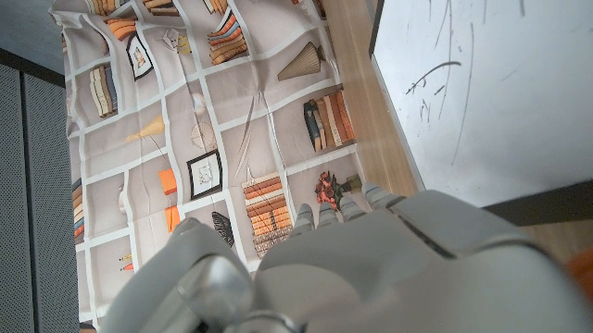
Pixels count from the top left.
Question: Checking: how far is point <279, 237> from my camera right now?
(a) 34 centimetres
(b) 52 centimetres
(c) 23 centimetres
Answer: (b)

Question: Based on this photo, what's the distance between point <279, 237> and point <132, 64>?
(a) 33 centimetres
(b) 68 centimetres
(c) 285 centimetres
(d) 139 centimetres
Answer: (b)

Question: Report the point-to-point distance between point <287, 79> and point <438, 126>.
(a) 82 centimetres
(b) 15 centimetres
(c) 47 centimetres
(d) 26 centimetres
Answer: (c)

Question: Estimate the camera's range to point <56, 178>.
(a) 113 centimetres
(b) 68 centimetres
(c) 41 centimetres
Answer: (a)

